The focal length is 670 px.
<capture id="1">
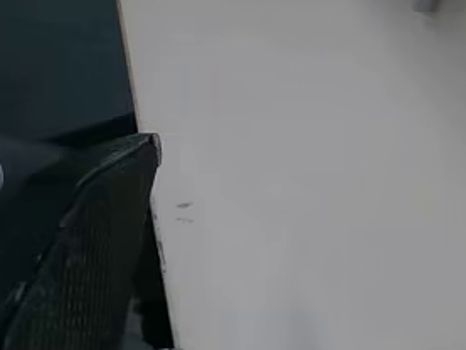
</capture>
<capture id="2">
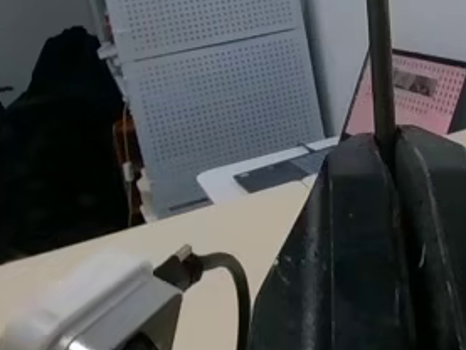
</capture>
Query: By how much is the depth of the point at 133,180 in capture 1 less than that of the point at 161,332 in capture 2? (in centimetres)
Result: 11.6
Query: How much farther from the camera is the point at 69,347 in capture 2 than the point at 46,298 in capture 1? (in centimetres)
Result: 12.5
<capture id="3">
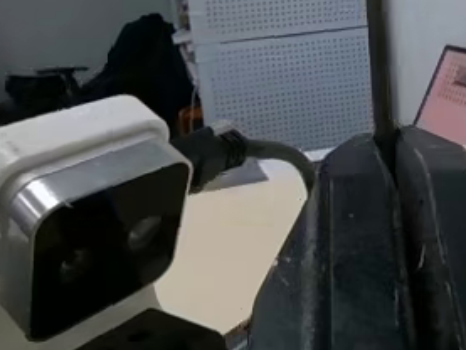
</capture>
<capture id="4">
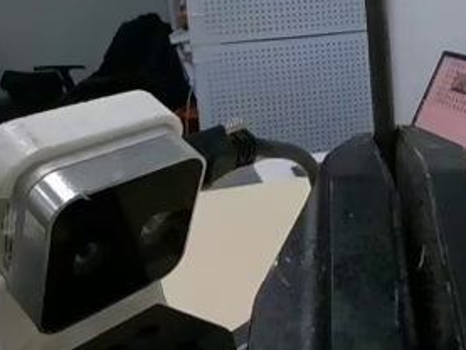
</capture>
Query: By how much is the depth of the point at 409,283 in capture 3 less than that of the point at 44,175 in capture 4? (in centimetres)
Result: 7.9
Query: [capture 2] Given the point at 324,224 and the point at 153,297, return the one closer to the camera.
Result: point at 324,224
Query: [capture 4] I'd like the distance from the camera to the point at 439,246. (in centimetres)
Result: 6.7
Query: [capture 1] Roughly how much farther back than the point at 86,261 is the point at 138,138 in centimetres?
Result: 2.5
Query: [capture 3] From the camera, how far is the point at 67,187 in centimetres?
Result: 15.0
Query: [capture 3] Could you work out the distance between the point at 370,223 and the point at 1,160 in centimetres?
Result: 10.3
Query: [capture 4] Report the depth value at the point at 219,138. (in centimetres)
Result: 19.6
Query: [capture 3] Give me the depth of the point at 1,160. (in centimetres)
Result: 15.1
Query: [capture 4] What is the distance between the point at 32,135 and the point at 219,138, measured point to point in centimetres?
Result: 5.8
